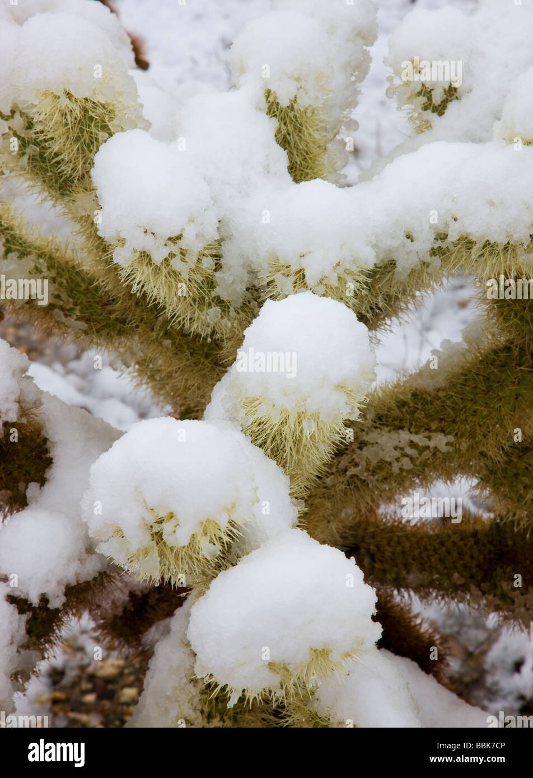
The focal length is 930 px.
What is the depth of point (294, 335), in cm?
39.2
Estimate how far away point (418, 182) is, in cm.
46.0
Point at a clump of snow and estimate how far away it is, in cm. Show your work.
Pixel: (182, 490)
Edge pixels: (84, 498), (288, 482)
Span in pixels = sqrt((288 - 84)^2 + (498 - 482)^2) = 205 px
True span: about 8.5 cm
Depth = focal length * true span / span in pixels = 930 * 8.5 / 205 = 38.6 cm
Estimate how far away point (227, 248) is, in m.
0.483
